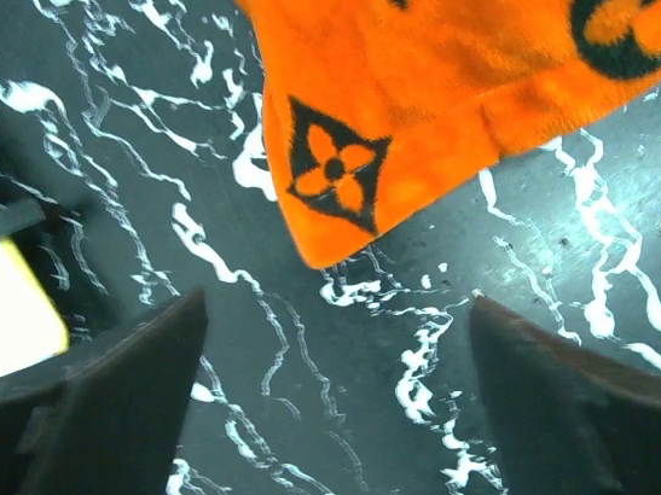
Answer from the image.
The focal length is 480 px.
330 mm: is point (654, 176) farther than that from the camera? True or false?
false
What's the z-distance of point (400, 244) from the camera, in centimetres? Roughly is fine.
25
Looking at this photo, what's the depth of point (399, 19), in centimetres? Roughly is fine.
16
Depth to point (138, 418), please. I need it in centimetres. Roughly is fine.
10
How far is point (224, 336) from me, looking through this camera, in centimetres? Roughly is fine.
27
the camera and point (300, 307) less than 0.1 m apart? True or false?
false
